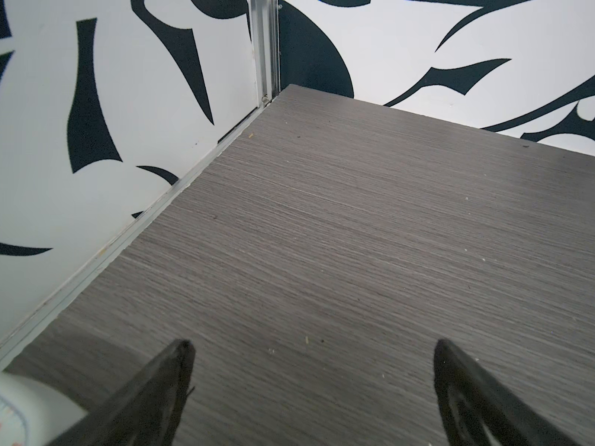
I'd like to know how much farther the point at 401,204 is than the point at 408,277 from where the camera is. In millimeters, please. Number only.
=> 54
What's the distance to the point at 514,93 from the camera position in millimeters? Number only.
=> 331
which is nearer, the point at 234,246 or the point at 141,151
=> point at 234,246
